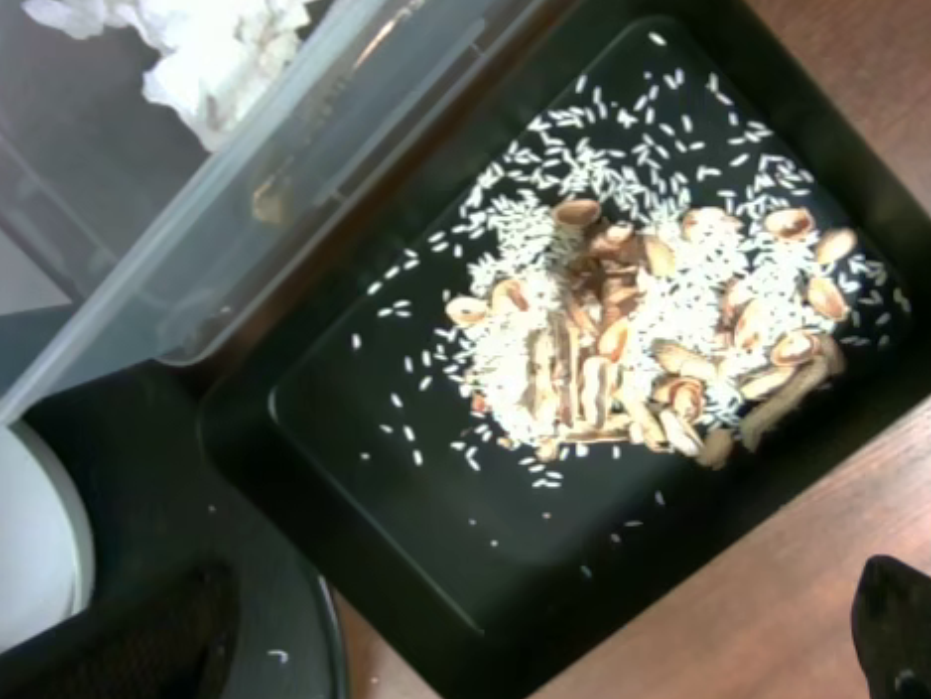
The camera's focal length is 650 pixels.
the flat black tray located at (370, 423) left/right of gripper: Left
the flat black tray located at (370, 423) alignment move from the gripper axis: 0.082m left / 0.086m down
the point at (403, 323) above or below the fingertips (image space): Above
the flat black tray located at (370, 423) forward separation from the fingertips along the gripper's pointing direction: 0.188m
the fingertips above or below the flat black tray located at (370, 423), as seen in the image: Below
